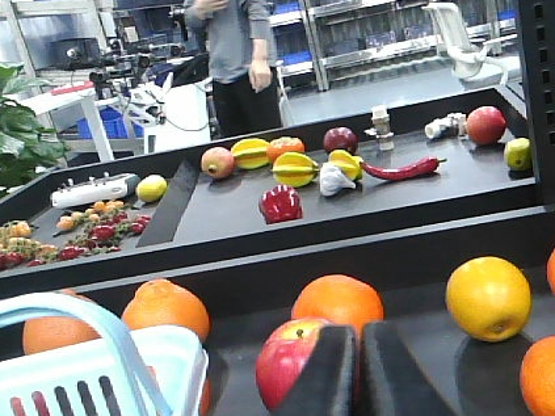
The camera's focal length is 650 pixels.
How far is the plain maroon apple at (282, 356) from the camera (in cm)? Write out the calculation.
True size ≈ 8.2 cm
Edge pixels: (260, 395), (306, 317)
Size in pixels = sqrt((306 - 260)^2 + (395 - 317)^2) = 91 px
Distance from the camera = focal length * true size / size in pixels = 650 * 8.2 / 91 = 58.6 cm
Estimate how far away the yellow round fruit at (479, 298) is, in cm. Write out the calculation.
True size ≈ 8.4 cm
Edge pixels: (445, 298), (530, 298)
Size in pixels = 530 - 445 = 85 px
Distance from the camera = focal length * true size / size in pixels = 650 * 8.4 / 85 = 64.2 cm
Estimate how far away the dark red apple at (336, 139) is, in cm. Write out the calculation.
True size ≈ 7.7 cm
Edge pixels: (323, 139), (357, 139)
Size in pixels = 357 - 323 = 34 px
Distance from the camera = focal length * true size / size in pixels = 650 * 7.7 / 34 = 147.2 cm
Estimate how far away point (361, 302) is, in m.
0.669
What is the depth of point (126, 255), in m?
0.955
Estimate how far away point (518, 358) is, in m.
0.634
